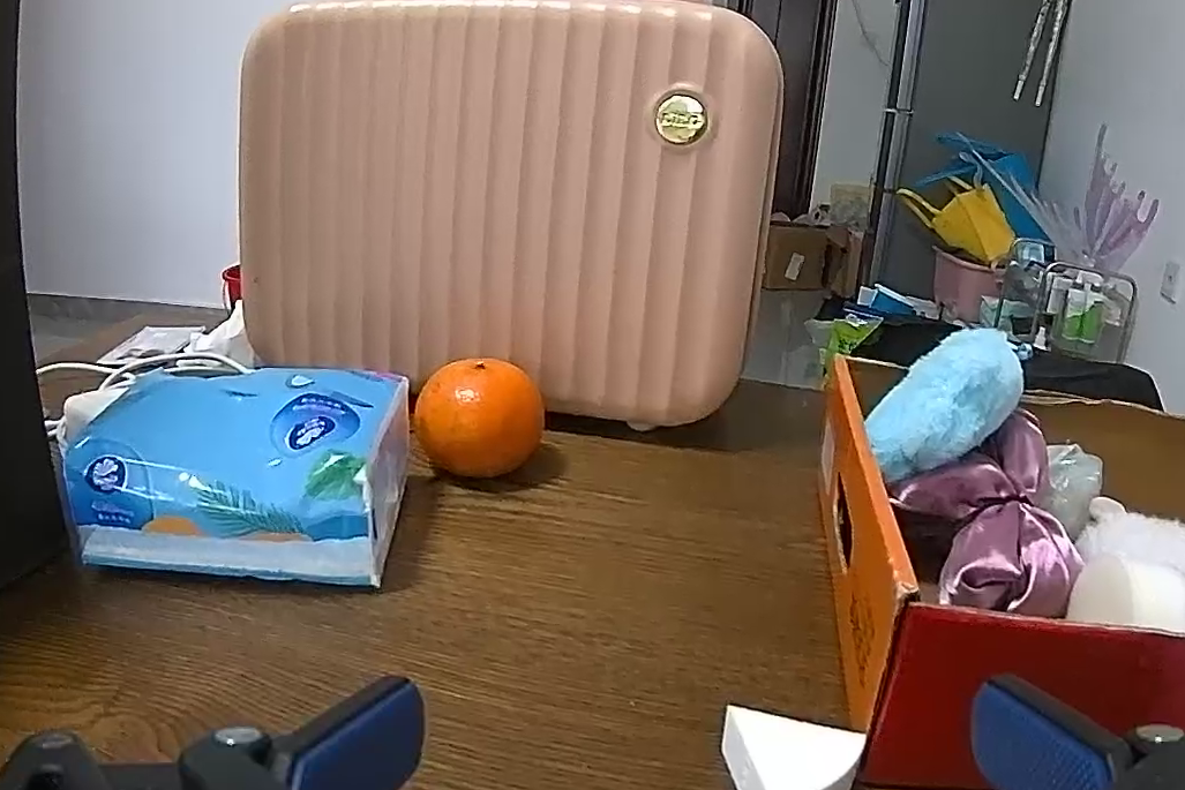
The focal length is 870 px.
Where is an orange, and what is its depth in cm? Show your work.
Pixel: (479, 416)
Opposite edges: (478, 358), (478, 476)
Apparent span = 476 - 358 = 118 px
Real span ≈ 5.8 cm
Distance from the camera = focal length * real span / apparent span = 870 * 5.8 / 118 = 42.8 cm
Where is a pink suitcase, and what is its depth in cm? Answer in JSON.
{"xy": [531, 166], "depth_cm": 41.7}
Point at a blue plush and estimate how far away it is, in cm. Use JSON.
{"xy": [960, 391], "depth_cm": 32.9}
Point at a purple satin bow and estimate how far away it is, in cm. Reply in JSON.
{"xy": [1011, 553], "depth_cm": 31.3}
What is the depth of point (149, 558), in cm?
29.5
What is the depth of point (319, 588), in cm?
31.7
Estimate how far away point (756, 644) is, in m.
0.323
